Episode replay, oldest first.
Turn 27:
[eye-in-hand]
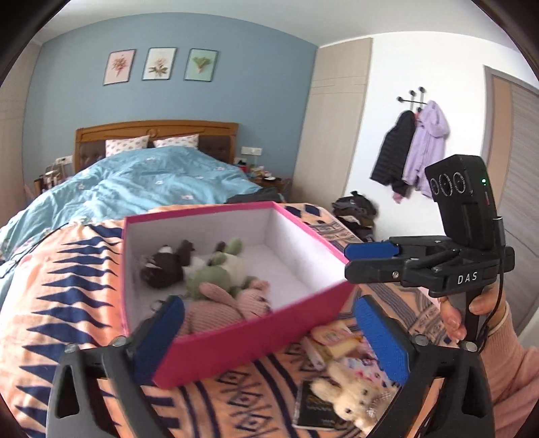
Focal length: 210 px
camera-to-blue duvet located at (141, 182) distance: 105 cm.
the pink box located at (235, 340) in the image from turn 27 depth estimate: 18 cm.
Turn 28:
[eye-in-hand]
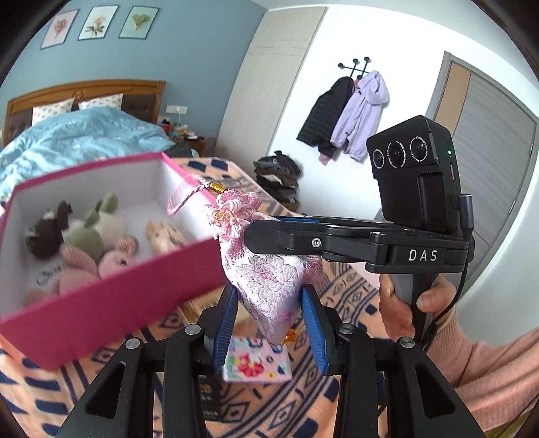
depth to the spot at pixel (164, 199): 33 cm.
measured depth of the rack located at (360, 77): 111 cm.
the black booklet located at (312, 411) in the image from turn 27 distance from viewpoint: 17 cm.
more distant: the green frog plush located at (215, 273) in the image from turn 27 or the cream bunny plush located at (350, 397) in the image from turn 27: The green frog plush.
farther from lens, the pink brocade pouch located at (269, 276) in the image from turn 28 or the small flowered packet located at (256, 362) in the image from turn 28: The small flowered packet.
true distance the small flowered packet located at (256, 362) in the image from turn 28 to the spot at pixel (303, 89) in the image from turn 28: 192 cm.
